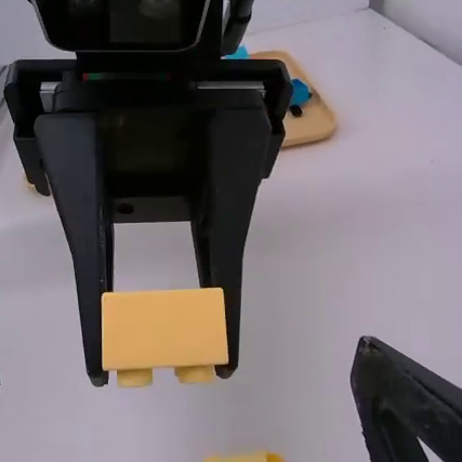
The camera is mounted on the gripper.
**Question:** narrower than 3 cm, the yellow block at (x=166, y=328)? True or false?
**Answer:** true

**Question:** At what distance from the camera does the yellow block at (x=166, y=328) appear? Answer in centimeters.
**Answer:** 11 cm

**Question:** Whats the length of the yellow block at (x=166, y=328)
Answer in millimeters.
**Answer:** 32 mm

